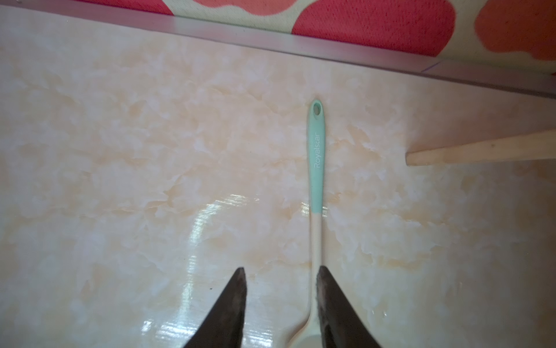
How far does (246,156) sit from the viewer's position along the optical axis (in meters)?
0.216

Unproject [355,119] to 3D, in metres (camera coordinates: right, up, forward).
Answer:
(0.086, 0.051, 0.220)

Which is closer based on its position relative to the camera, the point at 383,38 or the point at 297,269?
the point at 297,269

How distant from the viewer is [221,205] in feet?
0.702

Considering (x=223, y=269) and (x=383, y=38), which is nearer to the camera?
(x=223, y=269)

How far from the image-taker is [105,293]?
0.684ft

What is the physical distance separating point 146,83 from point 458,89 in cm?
35.6

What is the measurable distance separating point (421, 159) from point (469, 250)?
12.0cm

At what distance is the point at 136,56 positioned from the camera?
217 mm

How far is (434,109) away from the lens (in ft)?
0.729

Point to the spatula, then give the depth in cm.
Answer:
(316, 168), 21.4 cm

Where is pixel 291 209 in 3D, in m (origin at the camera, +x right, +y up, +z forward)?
(0.013, -0.043, 0.215)

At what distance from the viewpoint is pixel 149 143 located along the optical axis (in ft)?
0.704

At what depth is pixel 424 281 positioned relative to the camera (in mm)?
216

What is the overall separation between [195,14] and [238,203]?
0.716 ft

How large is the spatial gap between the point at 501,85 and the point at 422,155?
164 mm

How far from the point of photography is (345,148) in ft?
0.717
